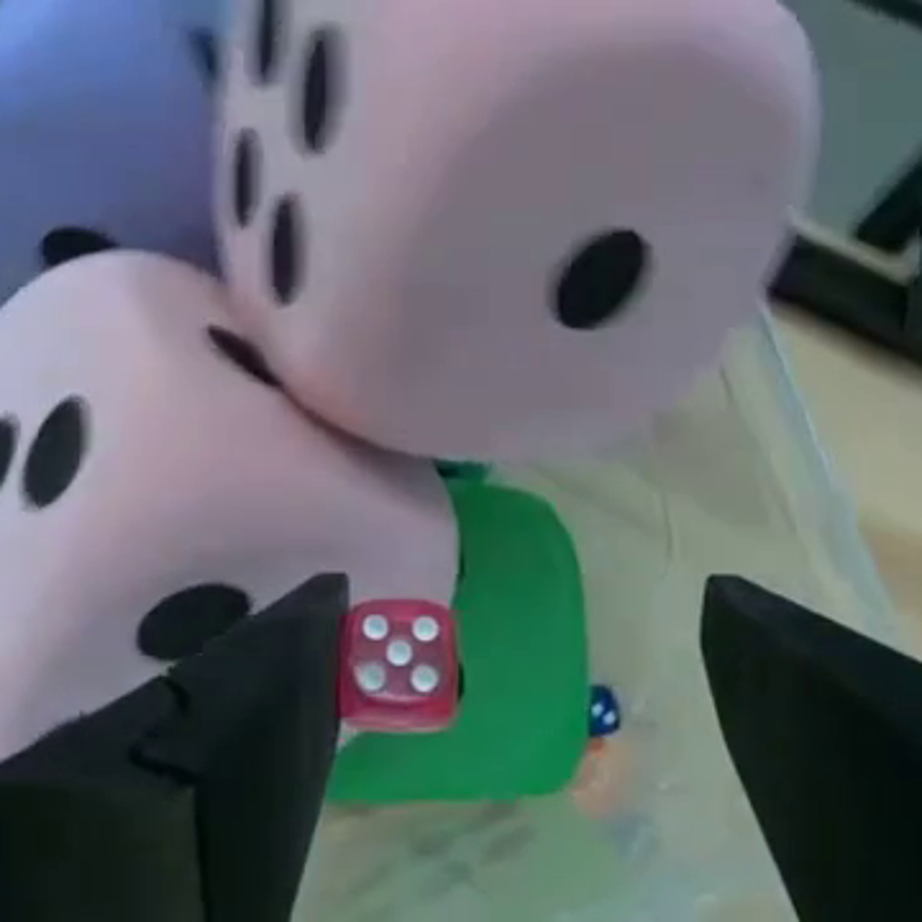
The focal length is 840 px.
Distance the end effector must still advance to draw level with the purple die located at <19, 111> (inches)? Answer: roughly 2.8 inches
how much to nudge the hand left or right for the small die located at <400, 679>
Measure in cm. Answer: left 1.6 centimeters
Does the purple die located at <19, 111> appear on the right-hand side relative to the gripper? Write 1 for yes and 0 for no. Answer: 0
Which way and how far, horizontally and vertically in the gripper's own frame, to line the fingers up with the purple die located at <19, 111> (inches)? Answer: left 3.6 inches, up 2.5 inches
